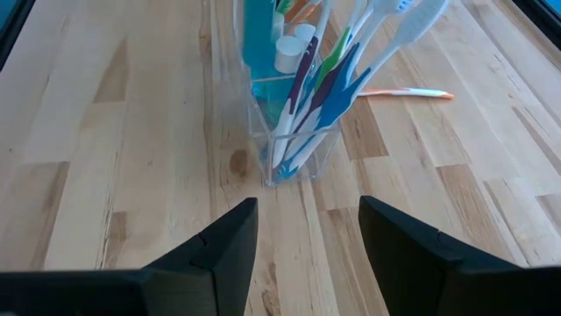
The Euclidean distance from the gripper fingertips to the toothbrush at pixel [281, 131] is 11.9 centimetres.
